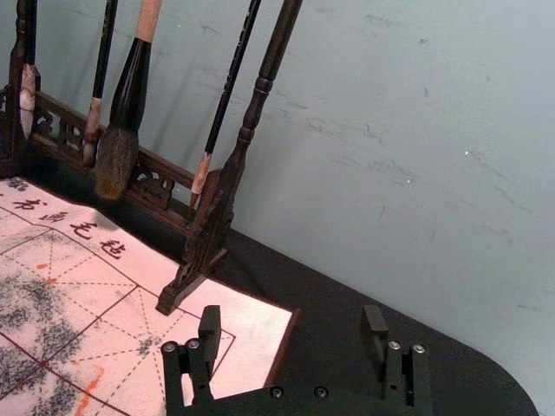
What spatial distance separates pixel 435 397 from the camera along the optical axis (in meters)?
0.308

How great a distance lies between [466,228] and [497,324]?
0.125m

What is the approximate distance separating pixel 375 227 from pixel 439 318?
13.8cm

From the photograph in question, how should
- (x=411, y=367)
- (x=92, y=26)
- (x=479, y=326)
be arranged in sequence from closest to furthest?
1. (x=411, y=367)
2. (x=479, y=326)
3. (x=92, y=26)

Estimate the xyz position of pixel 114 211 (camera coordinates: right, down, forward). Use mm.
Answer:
(-182, 4, 386)

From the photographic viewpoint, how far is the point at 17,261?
0.279 meters

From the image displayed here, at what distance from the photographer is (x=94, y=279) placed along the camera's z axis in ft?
0.965

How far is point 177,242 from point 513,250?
14.45 inches

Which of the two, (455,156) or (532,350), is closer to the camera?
(455,156)

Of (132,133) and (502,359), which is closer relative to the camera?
(132,133)

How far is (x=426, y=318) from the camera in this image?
16.20 inches

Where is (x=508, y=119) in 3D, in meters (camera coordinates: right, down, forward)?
(0.228, -0.087, 0.330)

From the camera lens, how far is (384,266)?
40.9 centimetres

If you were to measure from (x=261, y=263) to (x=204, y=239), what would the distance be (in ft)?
0.392

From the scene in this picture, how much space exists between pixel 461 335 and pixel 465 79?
0.294 metres

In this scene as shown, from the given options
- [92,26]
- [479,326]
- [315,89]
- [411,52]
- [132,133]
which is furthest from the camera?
[92,26]

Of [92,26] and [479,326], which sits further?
[92,26]

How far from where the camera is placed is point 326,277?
1.371 ft

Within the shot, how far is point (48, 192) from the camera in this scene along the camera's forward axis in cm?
37.7

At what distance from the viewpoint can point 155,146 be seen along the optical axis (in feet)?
1.485

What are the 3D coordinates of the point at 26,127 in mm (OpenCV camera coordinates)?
(-252, -82, 343)

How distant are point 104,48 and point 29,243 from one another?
18.2 centimetres

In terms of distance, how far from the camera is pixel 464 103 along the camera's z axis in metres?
0.337
